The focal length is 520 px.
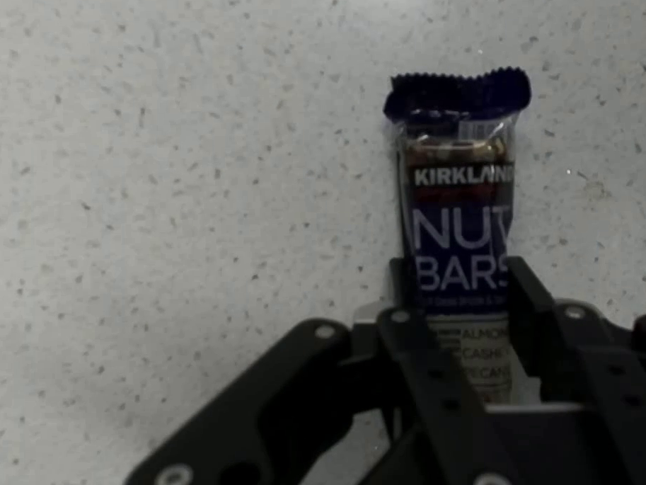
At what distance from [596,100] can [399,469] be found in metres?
0.139

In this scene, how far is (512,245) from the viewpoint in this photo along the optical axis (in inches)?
6.68

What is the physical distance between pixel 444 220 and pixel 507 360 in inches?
1.84

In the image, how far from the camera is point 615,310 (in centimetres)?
17.1

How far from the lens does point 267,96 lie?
167mm

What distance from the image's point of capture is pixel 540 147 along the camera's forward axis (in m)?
0.165

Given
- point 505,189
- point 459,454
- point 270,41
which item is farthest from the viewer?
point 270,41

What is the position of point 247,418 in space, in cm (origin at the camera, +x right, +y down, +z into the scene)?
(-1.3, 3.1, 9.4)

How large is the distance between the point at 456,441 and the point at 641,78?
0.145 meters

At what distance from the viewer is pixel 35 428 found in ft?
0.610

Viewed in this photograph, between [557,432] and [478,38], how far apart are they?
0.124 meters

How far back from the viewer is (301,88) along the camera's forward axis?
0.166m

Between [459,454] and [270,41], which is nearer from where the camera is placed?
[459,454]

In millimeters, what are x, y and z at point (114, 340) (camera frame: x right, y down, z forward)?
(-70, 33, 181)

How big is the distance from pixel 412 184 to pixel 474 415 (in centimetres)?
7.6

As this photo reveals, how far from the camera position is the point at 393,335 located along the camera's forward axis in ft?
0.383

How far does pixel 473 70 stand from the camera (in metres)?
0.163

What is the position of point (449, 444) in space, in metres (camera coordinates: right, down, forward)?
(0.019, 0.030, 0.077)

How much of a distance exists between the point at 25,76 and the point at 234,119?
0.066m

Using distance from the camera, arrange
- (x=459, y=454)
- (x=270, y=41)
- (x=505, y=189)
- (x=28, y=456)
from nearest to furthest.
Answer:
(x=459, y=454) < (x=505, y=189) < (x=270, y=41) < (x=28, y=456)

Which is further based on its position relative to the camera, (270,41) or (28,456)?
(28,456)

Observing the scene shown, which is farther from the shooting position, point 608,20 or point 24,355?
point 24,355

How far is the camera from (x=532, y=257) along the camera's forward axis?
0.170 meters
